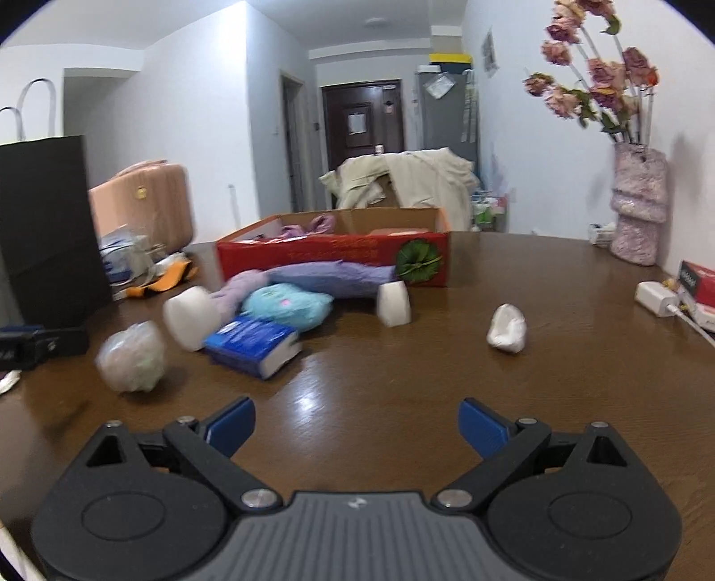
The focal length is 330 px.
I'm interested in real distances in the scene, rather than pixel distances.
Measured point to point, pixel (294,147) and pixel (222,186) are 1.31 m apart.
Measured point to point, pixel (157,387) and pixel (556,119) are 1.38 m apart.
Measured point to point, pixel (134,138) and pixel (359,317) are 3.71 m apart.
